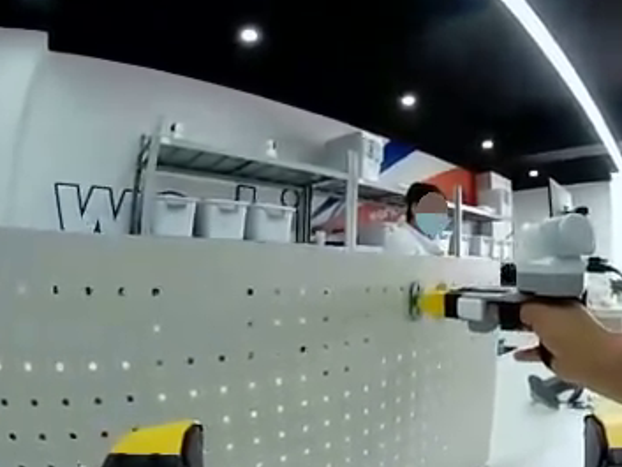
[request] how far away is the point at (356, 291) from the camera in this shot
[metres] Leave out the unit.
[reply] 0.36
[request] how far away is the point at (330, 196) from the camera in this shot
[metres] Leave out the unit.
[reply] 3.47
[request] how far away is the point at (101, 196) from the camera in this shot
[metres] Leave out the unit.
[reply] 2.30
[request] how far away is the point at (205, 152) from the camera in this shot
[metres] Leave out the unit.
[reply] 2.25
[request] how far away is the point at (164, 192) from the camera in this shot
[metres] Leave out the unit.
[reply] 2.59
[request] how far away is the point at (476, 318) from the camera in this shot
[metres] Leave out the unit.
[reply] 0.37
[request] So how far away from us is the point at (133, 228) in this picture in metres? Leave out the unit.
[reply] 2.40
[request] How far would I have to move to get from the point at (133, 228) to the point at (205, 152) in a straight line in metres? Leave out the unit.
[reply] 0.75
